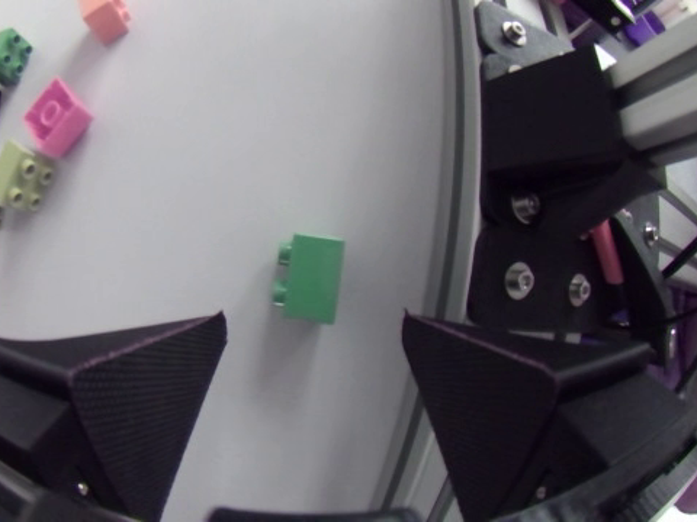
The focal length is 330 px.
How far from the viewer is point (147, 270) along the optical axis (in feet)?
0.44

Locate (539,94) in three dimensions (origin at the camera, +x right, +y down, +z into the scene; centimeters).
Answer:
(7.0, -5.7, 9.2)

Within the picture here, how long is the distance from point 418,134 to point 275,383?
0.14 metres

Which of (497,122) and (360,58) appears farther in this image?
(360,58)

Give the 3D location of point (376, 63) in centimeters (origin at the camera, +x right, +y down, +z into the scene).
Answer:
(1.8, -10.6, 15.4)

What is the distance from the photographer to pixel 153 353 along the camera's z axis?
0.211 feet

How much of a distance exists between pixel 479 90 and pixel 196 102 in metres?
0.13

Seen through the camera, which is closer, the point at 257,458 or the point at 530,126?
the point at 530,126

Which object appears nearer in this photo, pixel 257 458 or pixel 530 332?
pixel 530 332

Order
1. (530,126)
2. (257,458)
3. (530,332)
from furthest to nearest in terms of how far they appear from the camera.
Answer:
(257,458) > (530,332) > (530,126)

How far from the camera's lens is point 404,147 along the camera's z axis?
0.513 ft

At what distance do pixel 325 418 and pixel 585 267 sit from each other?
143 millimetres

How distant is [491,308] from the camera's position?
0.381ft

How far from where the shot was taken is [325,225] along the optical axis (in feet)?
0.49

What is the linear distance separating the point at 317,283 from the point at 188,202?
75mm

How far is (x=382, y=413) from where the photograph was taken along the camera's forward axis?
15.6 centimetres

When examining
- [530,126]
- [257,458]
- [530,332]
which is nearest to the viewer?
[530,126]

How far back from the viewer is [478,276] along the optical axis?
116mm

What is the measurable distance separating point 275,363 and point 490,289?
3.90 inches

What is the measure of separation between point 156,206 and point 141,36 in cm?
10.7

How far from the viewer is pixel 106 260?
5.11 inches

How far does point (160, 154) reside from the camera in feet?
0.44

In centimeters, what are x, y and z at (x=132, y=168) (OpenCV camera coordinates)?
(-10.5, -4.4, 13.1)
